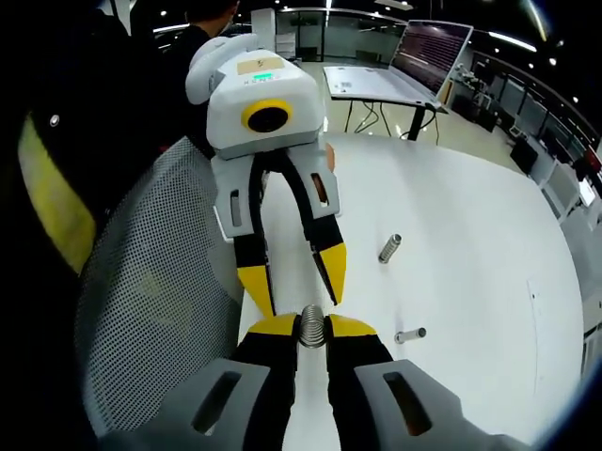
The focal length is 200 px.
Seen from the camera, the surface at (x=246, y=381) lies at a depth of 0.048 m.
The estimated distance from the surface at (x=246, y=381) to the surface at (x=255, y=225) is 0.107 m.
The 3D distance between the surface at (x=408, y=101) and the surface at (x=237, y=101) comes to 0.417 m.
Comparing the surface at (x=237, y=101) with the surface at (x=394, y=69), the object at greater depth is the surface at (x=394, y=69).
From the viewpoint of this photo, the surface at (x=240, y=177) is 0.136 m away.
